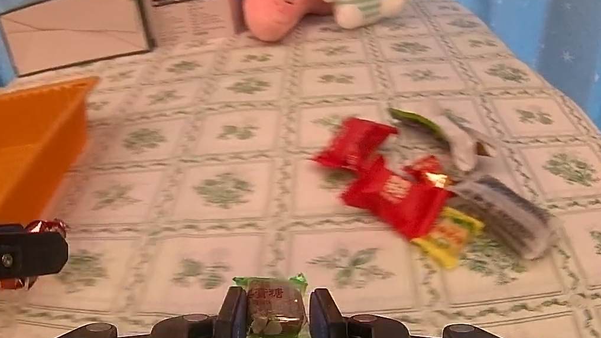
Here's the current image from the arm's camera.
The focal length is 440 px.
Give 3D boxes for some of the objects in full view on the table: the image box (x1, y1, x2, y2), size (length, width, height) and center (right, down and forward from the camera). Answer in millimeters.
clear plastic snack package: [453, 174, 558, 261]; [81, 36, 22]; [146, 34, 291] mm

